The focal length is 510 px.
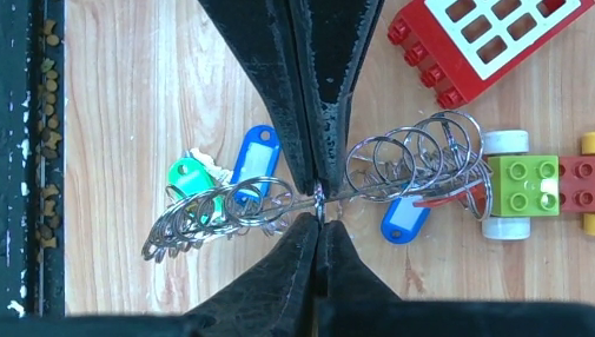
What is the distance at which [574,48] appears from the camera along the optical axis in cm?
30.3

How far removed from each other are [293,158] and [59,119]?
0.23 metres

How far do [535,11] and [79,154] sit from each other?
0.27m

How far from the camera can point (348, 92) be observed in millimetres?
110

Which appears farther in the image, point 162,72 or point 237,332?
point 162,72

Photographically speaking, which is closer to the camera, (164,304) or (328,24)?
(328,24)

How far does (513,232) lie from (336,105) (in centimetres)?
20.2

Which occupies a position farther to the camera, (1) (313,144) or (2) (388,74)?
(2) (388,74)

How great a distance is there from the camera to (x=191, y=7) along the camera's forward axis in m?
0.30

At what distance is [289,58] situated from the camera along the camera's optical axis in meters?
0.10

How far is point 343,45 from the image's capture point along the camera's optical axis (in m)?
0.10

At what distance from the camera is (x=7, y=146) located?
303 mm

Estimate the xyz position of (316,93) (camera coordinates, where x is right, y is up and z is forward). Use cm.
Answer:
(0.4, 1.6, 10.9)

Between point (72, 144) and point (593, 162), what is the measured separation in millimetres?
298

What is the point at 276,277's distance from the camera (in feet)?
0.32

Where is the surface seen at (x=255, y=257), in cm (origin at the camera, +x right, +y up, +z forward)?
(-2.4, -5.2, 30.1)

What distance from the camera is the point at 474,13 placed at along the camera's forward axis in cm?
26.9
